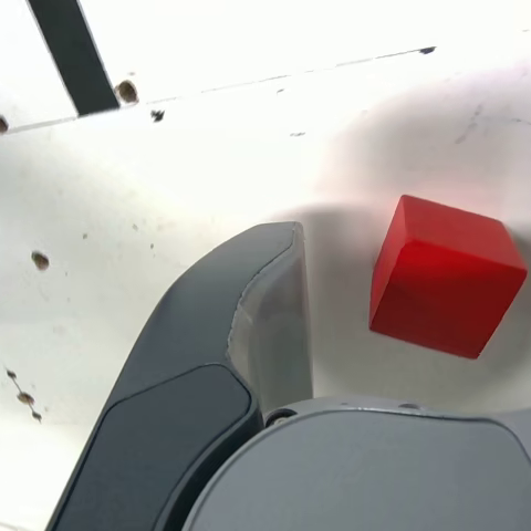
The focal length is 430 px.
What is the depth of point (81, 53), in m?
0.16
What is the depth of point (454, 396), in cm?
21.4
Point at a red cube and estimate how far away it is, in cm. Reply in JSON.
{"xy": [451, 277], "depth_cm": 13.6}
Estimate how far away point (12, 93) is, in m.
0.17
